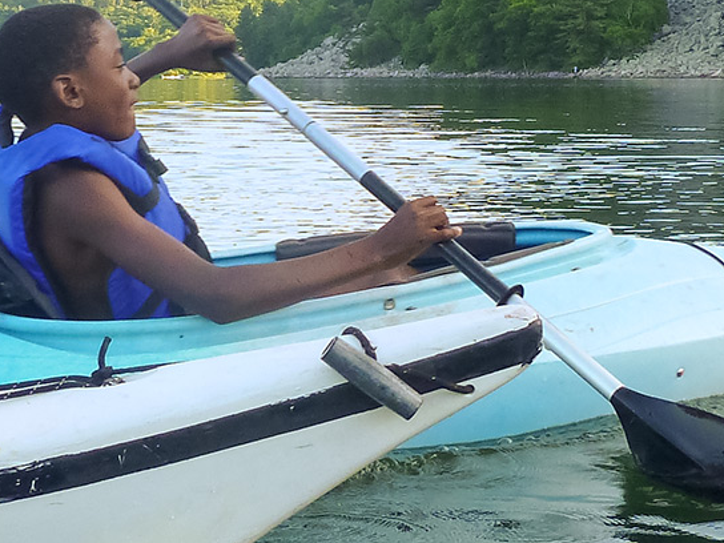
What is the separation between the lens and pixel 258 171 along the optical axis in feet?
55.6

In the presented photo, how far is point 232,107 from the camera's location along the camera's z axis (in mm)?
43299

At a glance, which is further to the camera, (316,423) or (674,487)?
(674,487)

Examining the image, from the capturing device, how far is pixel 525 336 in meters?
2.71

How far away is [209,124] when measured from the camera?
30133 mm

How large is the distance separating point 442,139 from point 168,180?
7.63m

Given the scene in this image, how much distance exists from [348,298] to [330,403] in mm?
1773

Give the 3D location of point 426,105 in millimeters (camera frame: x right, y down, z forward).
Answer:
(1826, -4716, 38985)

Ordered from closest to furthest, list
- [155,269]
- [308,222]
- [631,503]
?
[155,269], [631,503], [308,222]

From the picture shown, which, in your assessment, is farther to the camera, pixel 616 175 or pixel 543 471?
pixel 616 175

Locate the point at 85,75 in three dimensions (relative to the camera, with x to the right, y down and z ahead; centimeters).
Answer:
(-75, -53, 368)

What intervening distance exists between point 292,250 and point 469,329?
2.50 metres

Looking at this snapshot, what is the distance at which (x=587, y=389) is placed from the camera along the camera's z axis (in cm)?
483

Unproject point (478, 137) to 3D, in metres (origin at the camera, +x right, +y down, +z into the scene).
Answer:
(1.90, -2.19, 22.44)

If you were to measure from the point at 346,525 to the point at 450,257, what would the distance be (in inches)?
33.5

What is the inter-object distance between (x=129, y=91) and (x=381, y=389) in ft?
5.34

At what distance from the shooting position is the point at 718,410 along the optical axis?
5.04 meters

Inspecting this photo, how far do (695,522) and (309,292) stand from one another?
4.51 feet

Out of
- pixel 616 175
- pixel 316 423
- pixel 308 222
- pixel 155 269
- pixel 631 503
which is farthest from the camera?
pixel 616 175

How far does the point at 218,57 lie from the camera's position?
4.55 meters

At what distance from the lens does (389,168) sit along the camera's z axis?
1673cm

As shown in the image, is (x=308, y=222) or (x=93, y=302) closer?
(x=93, y=302)

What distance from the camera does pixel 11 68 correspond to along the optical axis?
12.1 feet
